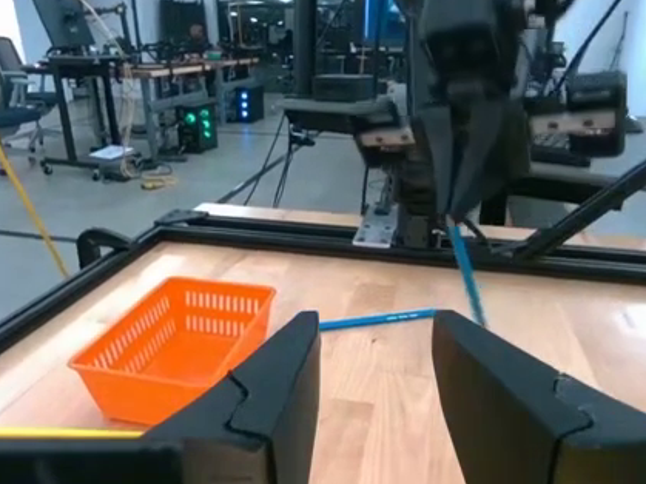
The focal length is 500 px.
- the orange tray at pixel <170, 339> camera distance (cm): 48
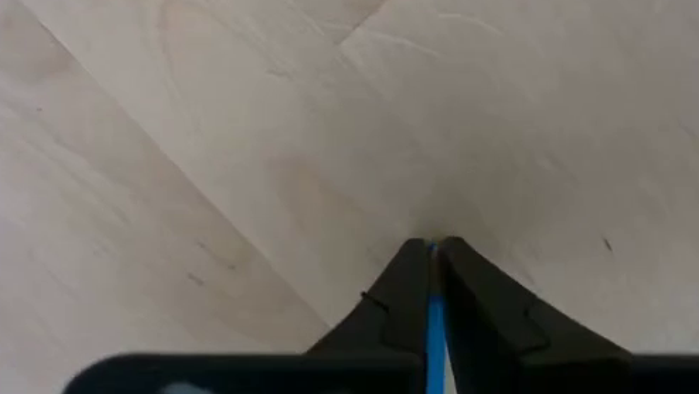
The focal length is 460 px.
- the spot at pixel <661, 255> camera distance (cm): 9
